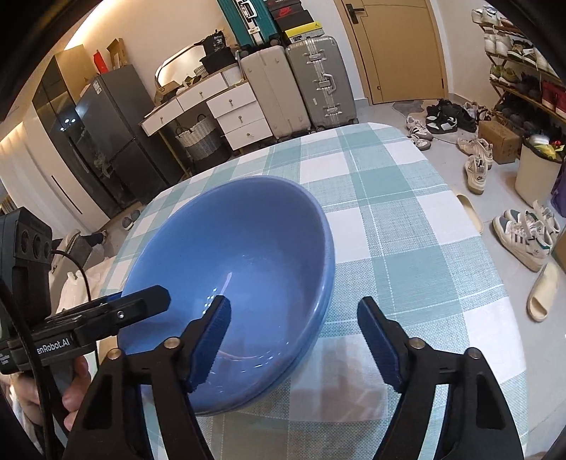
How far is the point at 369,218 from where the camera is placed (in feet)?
0.87

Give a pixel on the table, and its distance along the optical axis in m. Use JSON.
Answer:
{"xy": [407, 226], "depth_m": 0.239}

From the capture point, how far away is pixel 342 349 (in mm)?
183

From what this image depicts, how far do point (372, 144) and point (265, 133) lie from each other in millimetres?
1546

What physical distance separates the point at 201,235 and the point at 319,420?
0.21 m

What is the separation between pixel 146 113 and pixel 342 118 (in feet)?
6.47

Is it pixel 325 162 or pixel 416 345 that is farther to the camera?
pixel 325 162

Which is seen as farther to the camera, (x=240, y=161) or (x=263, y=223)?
(x=240, y=161)

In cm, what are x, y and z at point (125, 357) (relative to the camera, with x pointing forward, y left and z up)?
(6.0, 7.0, -4.7)

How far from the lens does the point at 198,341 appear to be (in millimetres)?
74

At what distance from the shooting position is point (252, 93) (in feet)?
4.55

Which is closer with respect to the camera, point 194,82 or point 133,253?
point 133,253

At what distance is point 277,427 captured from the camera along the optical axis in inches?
5.85

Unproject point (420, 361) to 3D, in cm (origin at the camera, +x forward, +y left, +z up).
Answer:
(6.1, -4.7, -4.3)

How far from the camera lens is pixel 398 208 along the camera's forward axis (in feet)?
0.85

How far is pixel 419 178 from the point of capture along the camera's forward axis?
28.0 centimetres

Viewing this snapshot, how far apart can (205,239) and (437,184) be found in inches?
12.57

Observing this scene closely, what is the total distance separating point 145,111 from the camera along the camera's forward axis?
1551 mm
